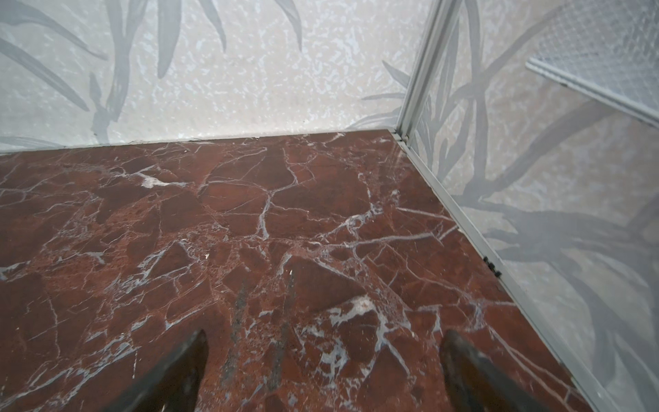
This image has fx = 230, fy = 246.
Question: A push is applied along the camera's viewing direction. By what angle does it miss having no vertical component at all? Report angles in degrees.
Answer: approximately 47 degrees

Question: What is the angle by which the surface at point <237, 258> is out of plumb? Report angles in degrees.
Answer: approximately 90 degrees

